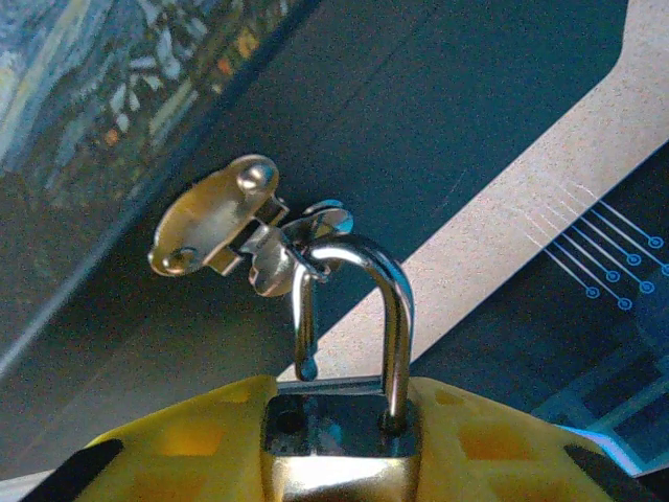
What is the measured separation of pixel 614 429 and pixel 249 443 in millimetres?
686

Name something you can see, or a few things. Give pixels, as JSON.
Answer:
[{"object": "shackle", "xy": [361, 298]}, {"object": "padlock", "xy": [340, 431]}]

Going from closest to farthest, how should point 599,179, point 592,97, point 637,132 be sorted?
point 592,97
point 637,132
point 599,179

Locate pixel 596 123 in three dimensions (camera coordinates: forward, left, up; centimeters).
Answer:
(41.3, -26.8, 13.0)

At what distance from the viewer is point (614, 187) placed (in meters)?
0.631

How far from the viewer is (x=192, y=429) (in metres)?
0.070

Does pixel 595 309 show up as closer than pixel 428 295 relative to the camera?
No

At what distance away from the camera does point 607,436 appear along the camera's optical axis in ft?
1.873

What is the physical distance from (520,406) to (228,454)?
2.261 ft

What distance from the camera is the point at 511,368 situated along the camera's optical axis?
656 mm

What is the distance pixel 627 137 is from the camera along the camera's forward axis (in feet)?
1.586

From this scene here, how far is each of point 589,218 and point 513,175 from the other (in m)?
0.336

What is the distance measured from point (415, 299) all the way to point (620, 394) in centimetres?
34.8

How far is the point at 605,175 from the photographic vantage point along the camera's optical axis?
0.539 meters

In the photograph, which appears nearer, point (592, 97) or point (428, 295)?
point (592, 97)

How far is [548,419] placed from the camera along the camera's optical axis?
2.016 feet

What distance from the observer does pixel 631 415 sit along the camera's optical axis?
561mm

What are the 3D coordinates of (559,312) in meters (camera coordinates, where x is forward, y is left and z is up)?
(0.636, -0.355, -0.097)
